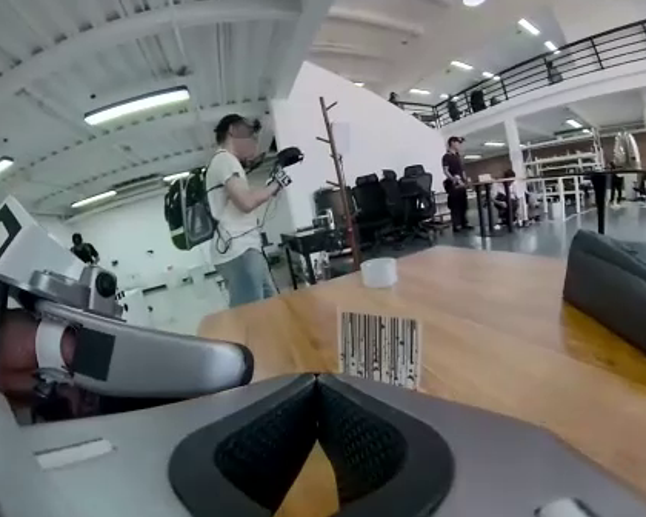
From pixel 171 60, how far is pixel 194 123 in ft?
4.46

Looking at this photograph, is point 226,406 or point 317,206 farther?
point 317,206

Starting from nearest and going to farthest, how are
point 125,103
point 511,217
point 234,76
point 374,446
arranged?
point 374,446 → point 125,103 → point 234,76 → point 511,217

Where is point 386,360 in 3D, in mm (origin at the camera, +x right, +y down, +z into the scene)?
(62, 99, 211)

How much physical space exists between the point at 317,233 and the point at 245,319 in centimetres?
124.3

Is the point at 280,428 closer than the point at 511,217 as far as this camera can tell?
Yes

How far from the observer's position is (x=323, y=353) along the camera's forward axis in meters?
0.40

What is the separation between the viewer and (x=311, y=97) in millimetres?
2993

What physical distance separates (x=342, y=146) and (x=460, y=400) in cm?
292.5

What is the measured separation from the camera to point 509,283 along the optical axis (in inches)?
18.83

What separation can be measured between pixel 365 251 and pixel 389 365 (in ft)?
9.98

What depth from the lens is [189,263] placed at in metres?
4.45

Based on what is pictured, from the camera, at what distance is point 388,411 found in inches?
2.53

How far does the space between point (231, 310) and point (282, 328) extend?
274mm

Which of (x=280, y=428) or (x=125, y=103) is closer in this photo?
(x=280, y=428)

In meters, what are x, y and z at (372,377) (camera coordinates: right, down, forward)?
(0.051, 0.121, 0.220)

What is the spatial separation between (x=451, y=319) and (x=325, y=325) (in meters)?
0.26

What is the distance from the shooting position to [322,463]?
19.4cm

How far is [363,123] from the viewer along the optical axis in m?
3.37

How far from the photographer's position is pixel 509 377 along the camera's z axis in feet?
0.77

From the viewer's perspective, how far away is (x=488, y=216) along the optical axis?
2.92 metres

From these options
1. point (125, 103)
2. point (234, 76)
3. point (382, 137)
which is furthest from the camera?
point (382, 137)

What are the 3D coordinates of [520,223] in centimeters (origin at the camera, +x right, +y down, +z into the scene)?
(294.4, -51.5, 285.9)
